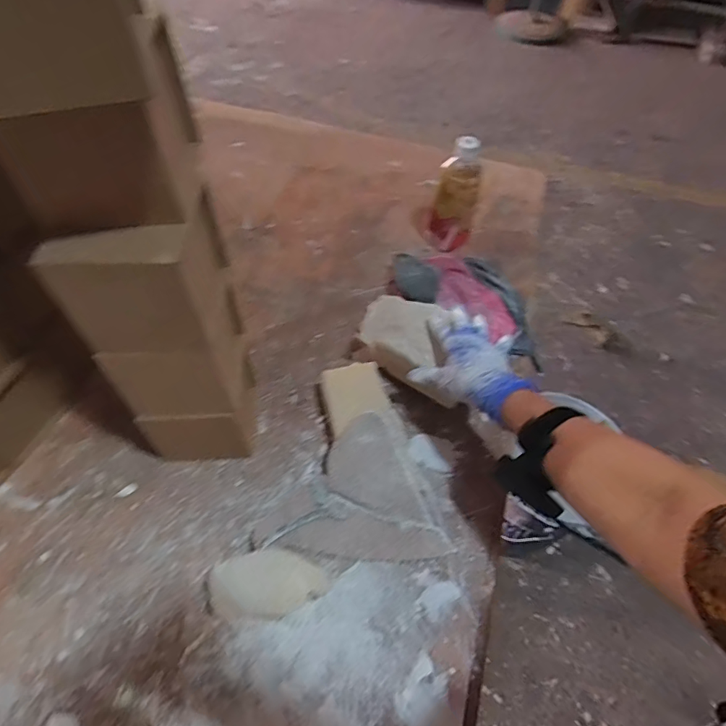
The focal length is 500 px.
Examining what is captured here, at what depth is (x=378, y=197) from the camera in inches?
37.39

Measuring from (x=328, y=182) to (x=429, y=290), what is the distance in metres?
0.327

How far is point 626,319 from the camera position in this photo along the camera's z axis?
64.76 inches

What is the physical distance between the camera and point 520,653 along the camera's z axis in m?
1.118

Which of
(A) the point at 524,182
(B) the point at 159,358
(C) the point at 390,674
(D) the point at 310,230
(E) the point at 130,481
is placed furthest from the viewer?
(A) the point at 524,182

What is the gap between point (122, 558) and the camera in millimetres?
558

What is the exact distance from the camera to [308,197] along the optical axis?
0.911 meters

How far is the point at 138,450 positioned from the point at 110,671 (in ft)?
0.793

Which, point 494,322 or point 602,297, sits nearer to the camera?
point 494,322

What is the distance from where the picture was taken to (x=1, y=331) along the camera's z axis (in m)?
0.526

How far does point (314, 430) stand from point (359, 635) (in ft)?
0.803

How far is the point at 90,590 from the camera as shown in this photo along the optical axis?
54.0 centimetres

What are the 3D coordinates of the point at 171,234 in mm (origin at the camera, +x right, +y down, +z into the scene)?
(-150, -100, 387)

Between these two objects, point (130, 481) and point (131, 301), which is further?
point (130, 481)

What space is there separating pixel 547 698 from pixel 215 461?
949 millimetres

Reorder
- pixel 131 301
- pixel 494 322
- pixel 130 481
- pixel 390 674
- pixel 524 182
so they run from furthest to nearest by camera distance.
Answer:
pixel 524 182
pixel 494 322
pixel 130 481
pixel 390 674
pixel 131 301

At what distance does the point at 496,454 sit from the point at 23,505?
57.4 cm

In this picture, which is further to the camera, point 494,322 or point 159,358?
point 494,322

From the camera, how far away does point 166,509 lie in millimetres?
590

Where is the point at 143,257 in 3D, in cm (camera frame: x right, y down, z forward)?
(-16.3, -7.8, 36.7)

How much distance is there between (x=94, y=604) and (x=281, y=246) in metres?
0.574

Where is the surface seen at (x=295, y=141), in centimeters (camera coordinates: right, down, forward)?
(-13.5, -44.3, 98.9)

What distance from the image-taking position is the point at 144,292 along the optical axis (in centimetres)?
38.3
